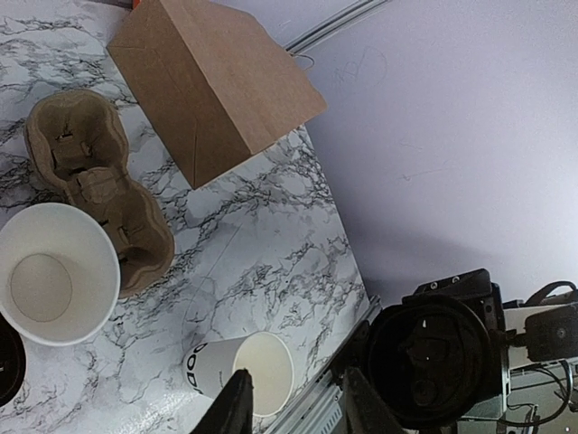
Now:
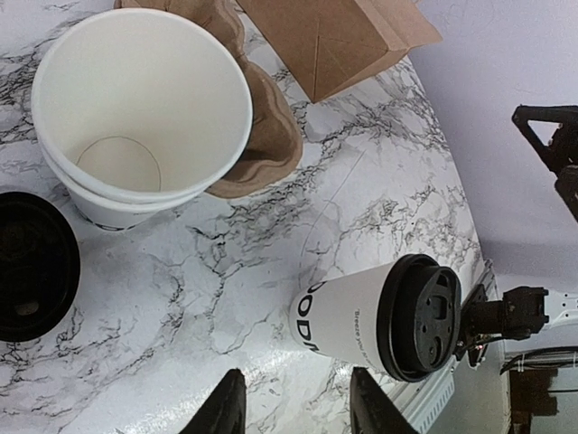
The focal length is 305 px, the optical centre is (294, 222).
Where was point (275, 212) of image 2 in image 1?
[159, 293]
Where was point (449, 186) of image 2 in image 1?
[330, 238]
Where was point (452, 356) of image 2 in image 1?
[335, 387]
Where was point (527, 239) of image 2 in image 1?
[411, 277]
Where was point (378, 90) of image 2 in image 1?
[261, 160]
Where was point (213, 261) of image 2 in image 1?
[115, 337]
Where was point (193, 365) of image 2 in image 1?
[110, 413]
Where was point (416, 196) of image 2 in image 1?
[292, 256]
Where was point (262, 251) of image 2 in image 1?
[151, 326]
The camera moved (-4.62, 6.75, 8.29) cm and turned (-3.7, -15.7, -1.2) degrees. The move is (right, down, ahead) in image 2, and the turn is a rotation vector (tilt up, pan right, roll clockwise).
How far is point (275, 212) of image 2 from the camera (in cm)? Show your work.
In image 1: (159, 293)
Lens distortion: too large to triangulate
Depth by eye ≈ 27.6 cm
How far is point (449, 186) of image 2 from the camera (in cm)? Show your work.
In image 1: (330, 238)
Lens distortion: too large to triangulate
Depth by eye ≈ 54.7 cm
